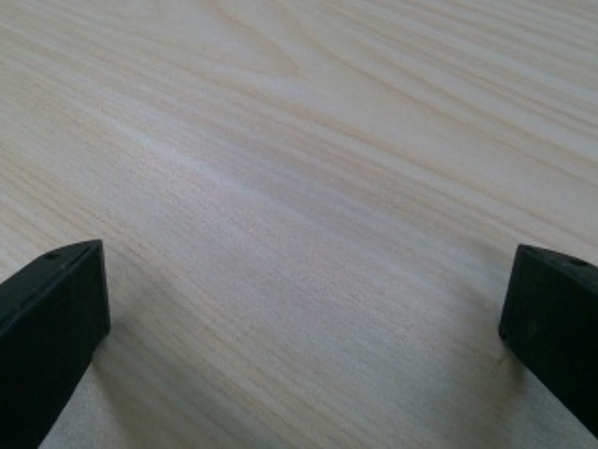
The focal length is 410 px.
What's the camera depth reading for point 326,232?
~0.110 meters
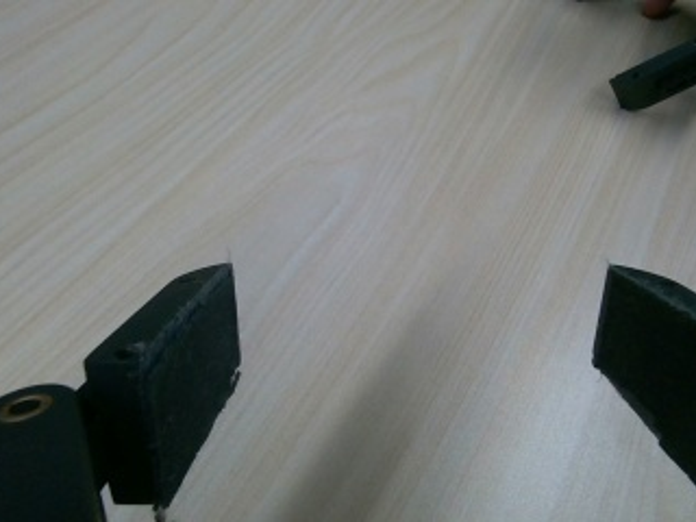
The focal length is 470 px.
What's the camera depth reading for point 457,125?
~0.228 meters
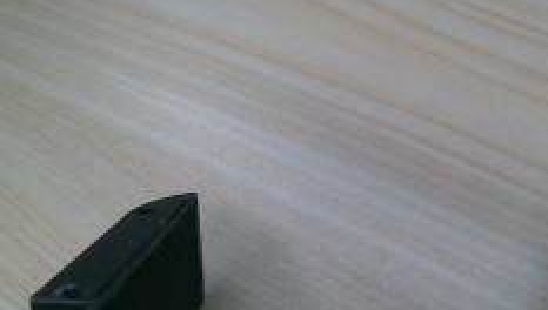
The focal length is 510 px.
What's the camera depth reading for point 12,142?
~0.133 meters
